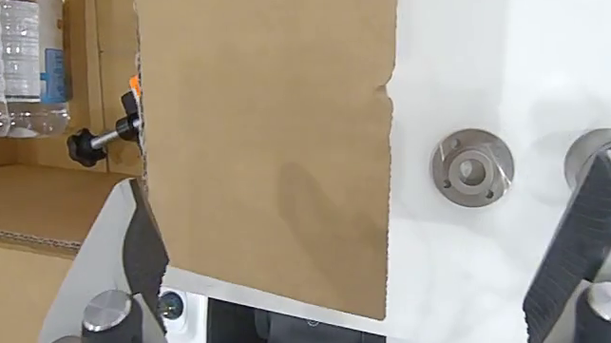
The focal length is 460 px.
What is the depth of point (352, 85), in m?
0.178
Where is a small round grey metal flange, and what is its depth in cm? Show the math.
Pixel: (472, 161)
Opposite edges: (430, 167), (513, 167)
Apparent size = 513 − 430 = 83 px
Physical size ≈ 5.6 cm
Depth = focal length × physical size ÷ apparent size = 460 × 5.6 ÷ 83 = 31.0 cm
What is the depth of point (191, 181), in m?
0.212
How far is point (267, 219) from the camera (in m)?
0.201
